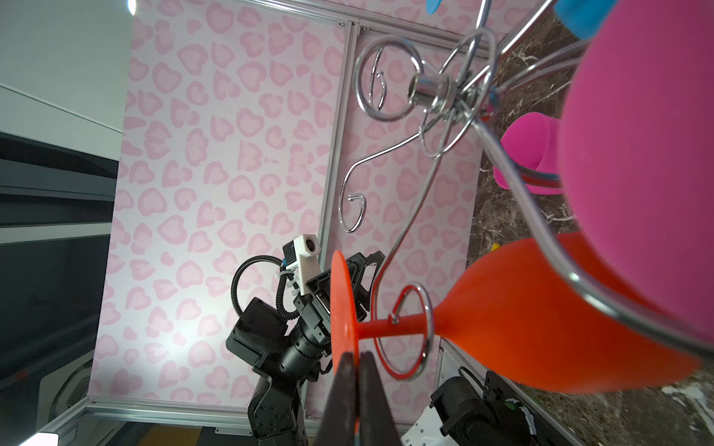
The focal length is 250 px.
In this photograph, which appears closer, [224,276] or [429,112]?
[429,112]

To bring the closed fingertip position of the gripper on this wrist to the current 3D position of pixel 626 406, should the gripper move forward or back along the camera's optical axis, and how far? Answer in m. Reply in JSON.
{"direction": "forward", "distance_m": 0.197}

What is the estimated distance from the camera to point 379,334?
0.12 m

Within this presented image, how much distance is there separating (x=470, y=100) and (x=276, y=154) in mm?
640

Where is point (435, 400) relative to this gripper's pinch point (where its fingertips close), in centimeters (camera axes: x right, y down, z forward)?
(13.7, 22.8, 32.7)

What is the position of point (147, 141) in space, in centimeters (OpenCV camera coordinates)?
(-54.2, -20.2, 65.3)

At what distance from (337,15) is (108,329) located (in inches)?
38.52

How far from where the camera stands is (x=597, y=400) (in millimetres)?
322

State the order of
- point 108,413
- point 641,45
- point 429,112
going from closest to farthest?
point 641,45
point 429,112
point 108,413

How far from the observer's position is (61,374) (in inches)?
70.43

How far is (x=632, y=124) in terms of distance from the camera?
0.151ft

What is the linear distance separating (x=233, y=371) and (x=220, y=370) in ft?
0.11

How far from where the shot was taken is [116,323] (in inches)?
25.91

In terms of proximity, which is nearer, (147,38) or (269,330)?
(269,330)

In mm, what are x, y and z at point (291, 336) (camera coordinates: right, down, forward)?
(-88, 146, 347)

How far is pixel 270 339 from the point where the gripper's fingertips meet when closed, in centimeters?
28.2

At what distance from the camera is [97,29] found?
158.7 centimetres

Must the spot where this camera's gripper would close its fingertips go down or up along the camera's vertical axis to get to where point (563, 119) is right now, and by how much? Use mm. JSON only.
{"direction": "up", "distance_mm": 73}

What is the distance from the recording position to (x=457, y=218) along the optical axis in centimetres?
73.3

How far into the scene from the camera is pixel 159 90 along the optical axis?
0.65 m

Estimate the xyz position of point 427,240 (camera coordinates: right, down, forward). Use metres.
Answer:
(0.213, 0.045, 0.728)

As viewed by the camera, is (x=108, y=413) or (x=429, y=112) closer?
(x=429, y=112)

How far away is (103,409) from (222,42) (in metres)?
0.92

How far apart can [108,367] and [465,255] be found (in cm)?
101.5

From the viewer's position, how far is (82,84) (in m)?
1.58

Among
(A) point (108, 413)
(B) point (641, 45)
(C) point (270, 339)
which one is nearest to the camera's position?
(B) point (641, 45)

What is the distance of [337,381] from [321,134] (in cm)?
67.8
